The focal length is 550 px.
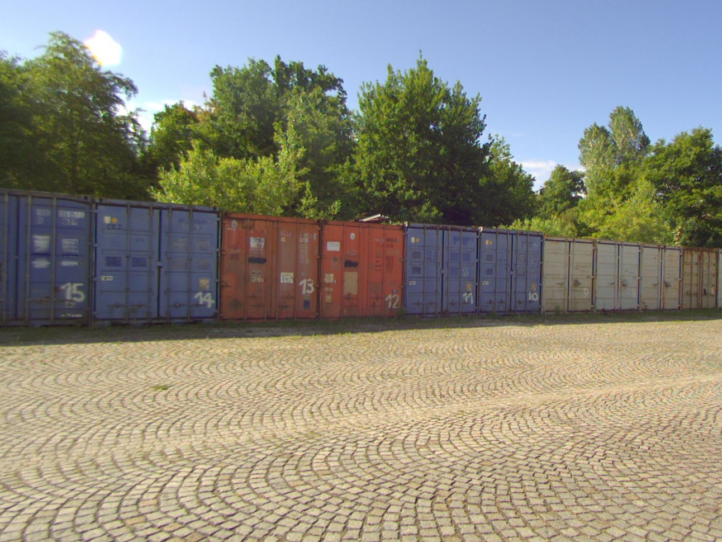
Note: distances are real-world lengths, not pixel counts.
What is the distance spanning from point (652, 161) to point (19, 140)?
1859 inches

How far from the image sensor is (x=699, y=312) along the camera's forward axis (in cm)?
1831

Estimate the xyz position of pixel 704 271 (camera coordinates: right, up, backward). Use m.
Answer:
(14.19, 0.00, -21.20)

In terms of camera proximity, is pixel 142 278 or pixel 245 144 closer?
pixel 142 278

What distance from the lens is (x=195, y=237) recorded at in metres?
13.2

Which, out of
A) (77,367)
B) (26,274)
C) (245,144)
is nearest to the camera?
(77,367)

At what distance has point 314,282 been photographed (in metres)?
14.4

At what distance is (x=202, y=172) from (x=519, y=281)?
1068cm

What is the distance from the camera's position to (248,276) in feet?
45.0

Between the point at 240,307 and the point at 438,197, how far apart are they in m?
24.0

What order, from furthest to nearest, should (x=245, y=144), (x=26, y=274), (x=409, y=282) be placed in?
(x=245, y=144) > (x=409, y=282) > (x=26, y=274)

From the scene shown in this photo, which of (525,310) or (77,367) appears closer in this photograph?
(77,367)

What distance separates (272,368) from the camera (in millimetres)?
7979

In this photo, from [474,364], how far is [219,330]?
5684 mm

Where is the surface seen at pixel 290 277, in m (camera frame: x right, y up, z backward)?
(-1.73, -0.17, -14.12)

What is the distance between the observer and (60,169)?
104ft

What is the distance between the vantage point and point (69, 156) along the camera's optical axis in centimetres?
3199

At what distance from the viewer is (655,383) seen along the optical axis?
23.6 ft

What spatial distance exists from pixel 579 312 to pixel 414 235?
626 centimetres

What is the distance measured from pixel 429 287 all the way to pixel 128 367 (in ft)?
30.7

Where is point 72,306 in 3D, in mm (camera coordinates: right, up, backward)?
(-5900, -717, -12276)

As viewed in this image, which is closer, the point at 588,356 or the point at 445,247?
the point at 588,356

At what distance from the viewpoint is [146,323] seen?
12718mm
